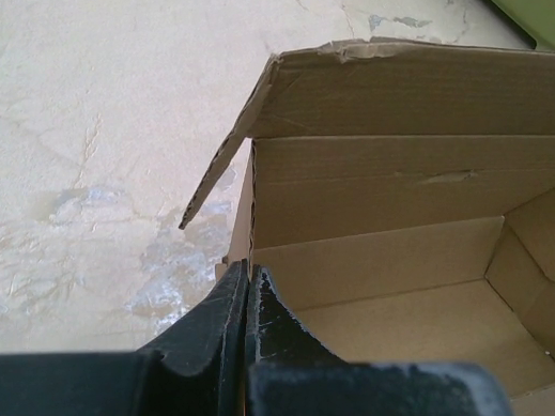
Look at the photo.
viewer distance to point (230, 210):
10.8 inches
point (503, 266) depth (from camera):
10.0 inches
point (195, 183) camera distance:
11.0 inches
